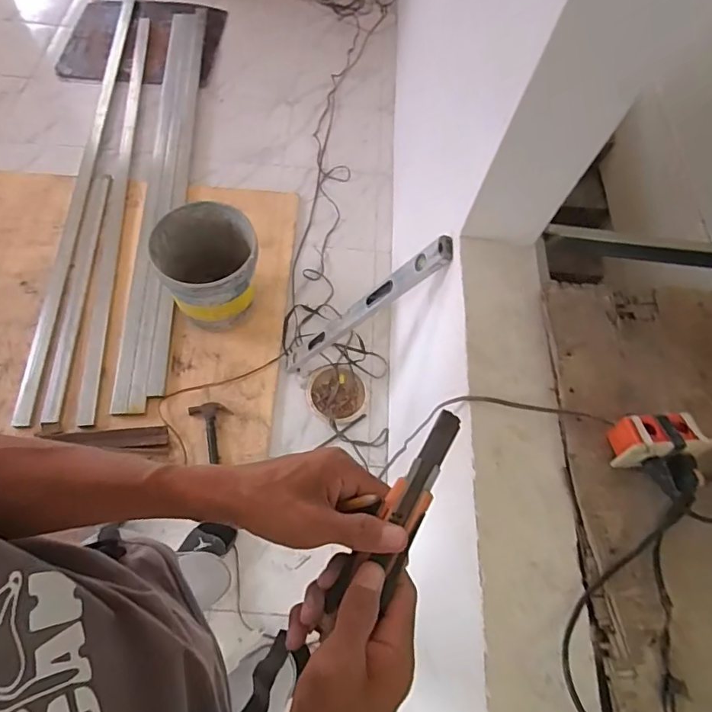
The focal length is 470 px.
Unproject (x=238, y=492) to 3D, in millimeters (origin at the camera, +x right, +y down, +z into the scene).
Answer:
(-82, 92, 329)

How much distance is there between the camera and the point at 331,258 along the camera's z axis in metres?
1.685

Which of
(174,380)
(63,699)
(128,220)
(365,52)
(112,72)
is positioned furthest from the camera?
(365,52)

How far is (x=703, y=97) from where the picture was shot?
1999 mm

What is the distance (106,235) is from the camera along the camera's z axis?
162.9 centimetres

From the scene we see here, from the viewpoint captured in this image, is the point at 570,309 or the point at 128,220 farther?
the point at 128,220

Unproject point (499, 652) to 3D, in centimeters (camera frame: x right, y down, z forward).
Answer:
(17.3, 35.8, 61.2)

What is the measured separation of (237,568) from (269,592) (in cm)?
10.5

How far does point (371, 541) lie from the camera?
322 millimetres

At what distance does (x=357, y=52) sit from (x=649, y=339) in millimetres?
1941

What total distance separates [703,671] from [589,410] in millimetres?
332

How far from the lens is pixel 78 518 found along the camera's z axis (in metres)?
0.354

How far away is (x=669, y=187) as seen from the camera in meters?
2.296

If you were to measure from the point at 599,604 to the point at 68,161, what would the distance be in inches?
84.64

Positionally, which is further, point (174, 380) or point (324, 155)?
point (324, 155)

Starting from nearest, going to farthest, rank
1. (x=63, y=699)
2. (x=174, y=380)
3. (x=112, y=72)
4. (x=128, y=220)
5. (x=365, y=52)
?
(x=63, y=699), (x=174, y=380), (x=128, y=220), (x=112, y=72), (x=365, y=52)

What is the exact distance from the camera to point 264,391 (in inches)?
58.15

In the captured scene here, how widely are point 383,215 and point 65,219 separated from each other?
115.1 cm

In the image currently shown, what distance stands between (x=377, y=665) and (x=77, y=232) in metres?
1.797

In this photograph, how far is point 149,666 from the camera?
36.2 centimetres

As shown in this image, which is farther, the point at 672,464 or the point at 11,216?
the point at 11,216

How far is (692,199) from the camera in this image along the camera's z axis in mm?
2254

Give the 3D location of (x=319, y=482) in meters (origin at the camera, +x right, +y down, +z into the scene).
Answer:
(-0.026, 0.086, 0.334)
